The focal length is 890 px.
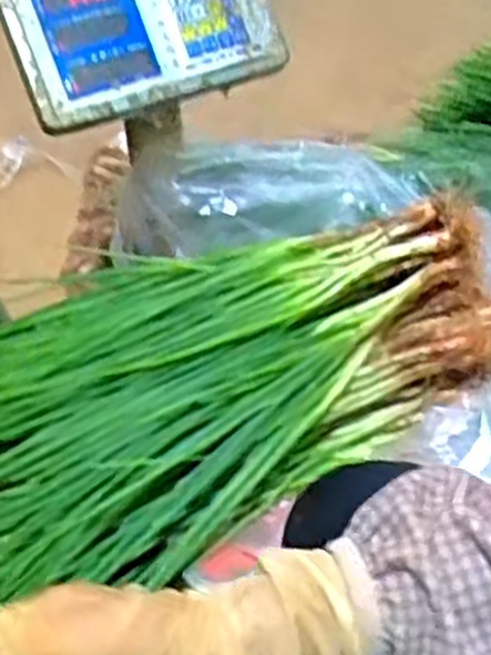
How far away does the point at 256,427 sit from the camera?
0.71 meters

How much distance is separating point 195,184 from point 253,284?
144 mm

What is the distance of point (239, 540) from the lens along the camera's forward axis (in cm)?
69.8

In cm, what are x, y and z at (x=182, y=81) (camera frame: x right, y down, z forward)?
(-5.8, -22.4, 81.8)

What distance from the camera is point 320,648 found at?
13.30 inches

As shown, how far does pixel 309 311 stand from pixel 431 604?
1.408 ft

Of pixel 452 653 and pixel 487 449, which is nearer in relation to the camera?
pixel 452 653

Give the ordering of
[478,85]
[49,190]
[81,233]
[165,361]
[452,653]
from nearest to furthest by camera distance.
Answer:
[452,653], [165,361], [478,85], [81,233], [49,190]

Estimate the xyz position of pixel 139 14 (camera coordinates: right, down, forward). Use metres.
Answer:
(-0.095, -0.278, 0.802)

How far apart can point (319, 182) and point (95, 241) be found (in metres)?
0.41

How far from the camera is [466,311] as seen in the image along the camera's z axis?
77.7 centimetres

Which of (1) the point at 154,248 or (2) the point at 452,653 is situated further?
(1) the point at 154,248

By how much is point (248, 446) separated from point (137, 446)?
88 mm

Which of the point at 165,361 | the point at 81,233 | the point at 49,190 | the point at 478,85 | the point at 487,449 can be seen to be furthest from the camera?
the point at 49,190

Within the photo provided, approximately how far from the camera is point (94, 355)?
75.4 centimetres

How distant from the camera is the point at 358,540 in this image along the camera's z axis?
366 millimetres

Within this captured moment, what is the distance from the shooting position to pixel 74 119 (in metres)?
0.79

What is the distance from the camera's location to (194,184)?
0.86 m

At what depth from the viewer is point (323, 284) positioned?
0.77 meters

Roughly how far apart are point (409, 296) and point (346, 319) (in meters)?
0.06

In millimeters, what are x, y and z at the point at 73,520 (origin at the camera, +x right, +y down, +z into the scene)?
(-131, 147, 669)

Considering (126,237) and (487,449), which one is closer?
(487,449)

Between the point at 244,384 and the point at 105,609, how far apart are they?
0.36m
